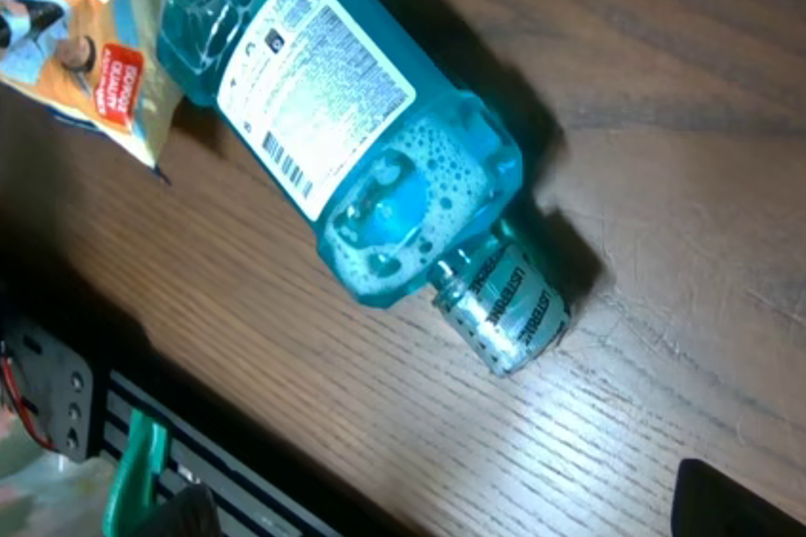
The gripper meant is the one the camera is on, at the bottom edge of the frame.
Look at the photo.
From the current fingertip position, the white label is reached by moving 3.6 cm left, 5.1 cm up and 12.5 cm forward.
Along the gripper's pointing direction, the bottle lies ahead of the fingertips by 11.2 cm.
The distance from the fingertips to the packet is 25.1 cm.
